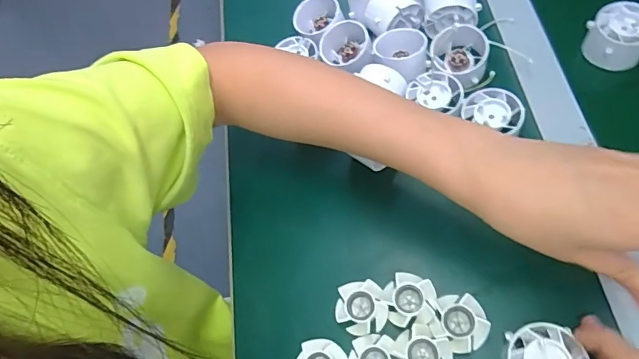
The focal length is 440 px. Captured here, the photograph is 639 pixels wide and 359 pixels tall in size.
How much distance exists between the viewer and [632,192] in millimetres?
233

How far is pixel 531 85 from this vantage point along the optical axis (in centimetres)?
41.1

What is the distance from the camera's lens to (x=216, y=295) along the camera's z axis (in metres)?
0.423

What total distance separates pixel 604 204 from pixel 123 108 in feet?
0.929

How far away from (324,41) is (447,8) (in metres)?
0.124

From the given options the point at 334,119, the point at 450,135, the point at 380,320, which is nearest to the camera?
the point at 450,135

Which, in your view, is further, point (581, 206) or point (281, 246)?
point (281, 246)

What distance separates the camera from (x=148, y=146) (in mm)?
292

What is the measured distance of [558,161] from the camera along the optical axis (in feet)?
0.828

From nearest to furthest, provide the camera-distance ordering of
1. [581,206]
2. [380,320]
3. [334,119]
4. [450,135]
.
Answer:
[581,206] → [450,135] → [334,119] → [380,320]

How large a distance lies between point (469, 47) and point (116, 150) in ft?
1.079

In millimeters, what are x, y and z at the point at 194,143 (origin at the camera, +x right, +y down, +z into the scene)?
(-91, -26, 321)

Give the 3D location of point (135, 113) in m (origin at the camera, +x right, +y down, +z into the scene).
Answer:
(-0.117, -0.042, 0.280)

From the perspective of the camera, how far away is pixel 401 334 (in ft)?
1.133

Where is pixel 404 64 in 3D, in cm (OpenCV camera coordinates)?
(7.8, -10.6, 40.5)

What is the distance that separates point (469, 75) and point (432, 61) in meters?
0.039

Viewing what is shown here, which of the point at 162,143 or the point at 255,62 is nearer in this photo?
the point at 162,143

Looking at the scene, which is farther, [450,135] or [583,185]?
[450,135]

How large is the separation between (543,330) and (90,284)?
0.292 meters

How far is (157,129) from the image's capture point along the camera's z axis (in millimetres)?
292

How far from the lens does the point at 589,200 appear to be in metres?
0.238

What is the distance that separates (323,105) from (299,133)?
36 mm

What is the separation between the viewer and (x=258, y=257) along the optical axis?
43.2cm
